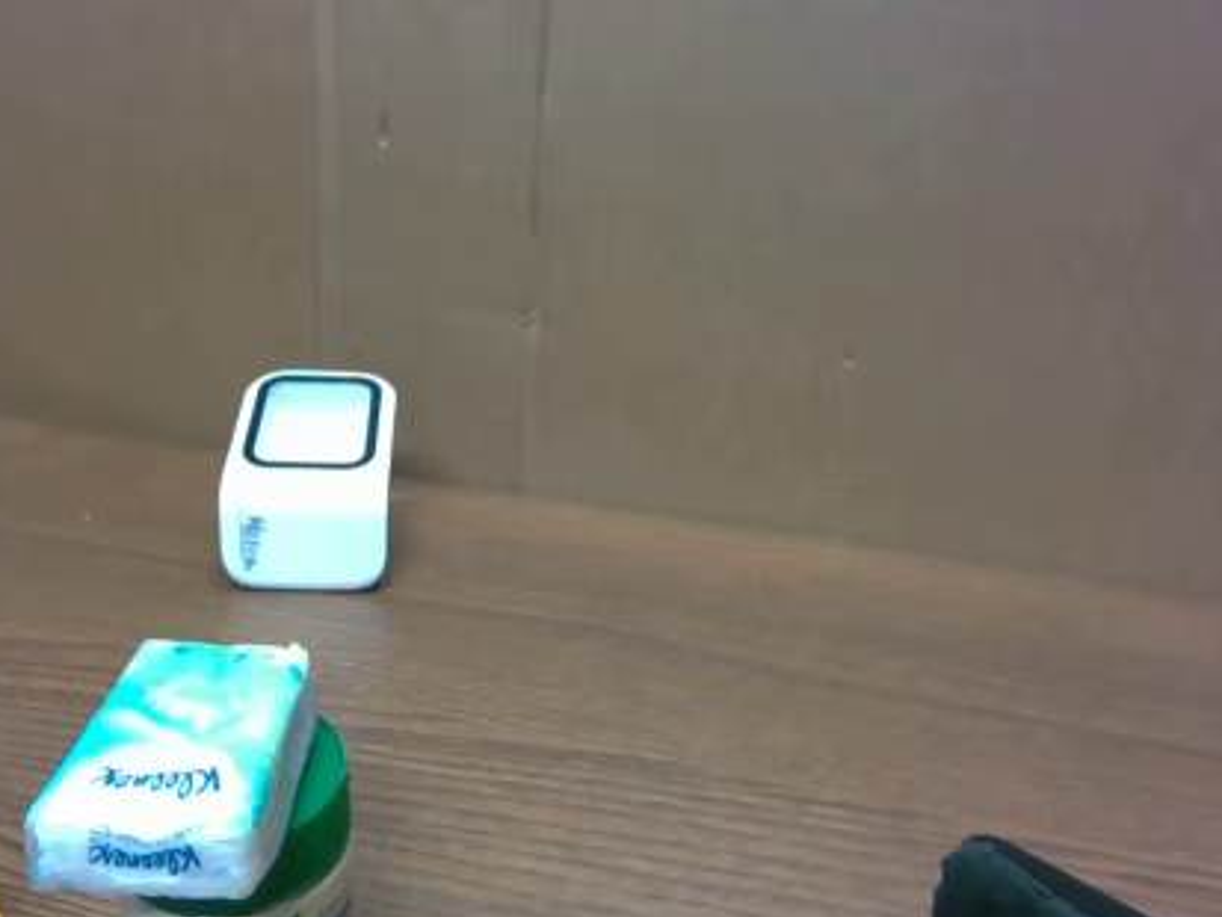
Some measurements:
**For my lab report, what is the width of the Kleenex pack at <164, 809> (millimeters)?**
Approximately 55mm.

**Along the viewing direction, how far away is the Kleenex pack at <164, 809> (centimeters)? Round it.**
Approximately 21cm.

